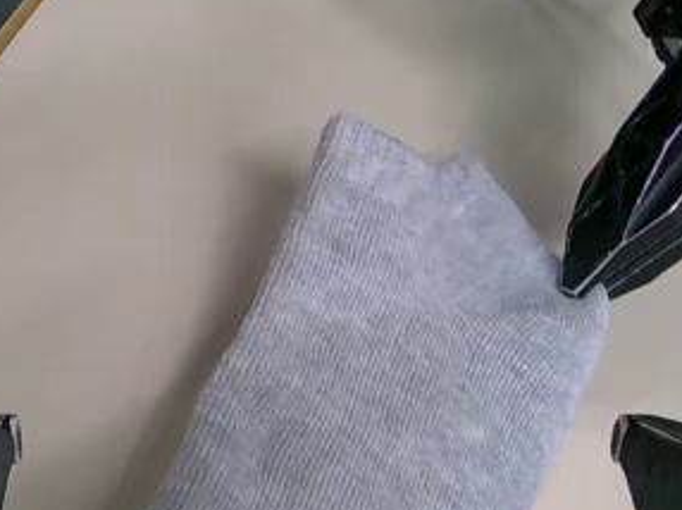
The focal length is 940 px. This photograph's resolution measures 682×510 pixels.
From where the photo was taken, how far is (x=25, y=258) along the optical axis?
168 millimetres

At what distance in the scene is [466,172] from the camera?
0.219 m

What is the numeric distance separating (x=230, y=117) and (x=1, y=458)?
0.128 m

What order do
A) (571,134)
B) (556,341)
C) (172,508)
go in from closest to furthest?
(172,508) → (556,341) → (571,134)

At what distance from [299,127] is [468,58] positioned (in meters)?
0.088

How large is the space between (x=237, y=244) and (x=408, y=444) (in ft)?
0.179

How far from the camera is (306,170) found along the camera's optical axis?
0.219 meters

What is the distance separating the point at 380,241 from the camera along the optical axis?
201mm

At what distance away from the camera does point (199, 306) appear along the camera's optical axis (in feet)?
0.594

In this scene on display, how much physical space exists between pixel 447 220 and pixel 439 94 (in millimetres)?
73

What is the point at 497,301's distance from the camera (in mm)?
208

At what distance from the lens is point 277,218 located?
20.6 centimetres

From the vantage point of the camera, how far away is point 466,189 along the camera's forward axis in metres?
0.217

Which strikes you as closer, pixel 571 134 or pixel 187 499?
pixel 187 499

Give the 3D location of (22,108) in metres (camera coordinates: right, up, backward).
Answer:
(-0.065, 0.030, -0.188)

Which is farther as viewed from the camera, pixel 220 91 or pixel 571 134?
pixel 571 134

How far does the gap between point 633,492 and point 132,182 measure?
0.399 ft

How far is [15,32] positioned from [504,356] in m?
0.126

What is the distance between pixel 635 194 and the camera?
0.211 metres

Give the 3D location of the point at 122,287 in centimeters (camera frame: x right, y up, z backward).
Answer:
(-4.2, -0.6, -17.4)

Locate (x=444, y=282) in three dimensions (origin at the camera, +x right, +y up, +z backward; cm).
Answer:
(2.2, -0.6, -20.4)

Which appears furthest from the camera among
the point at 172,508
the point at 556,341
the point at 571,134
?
the point at 571,134
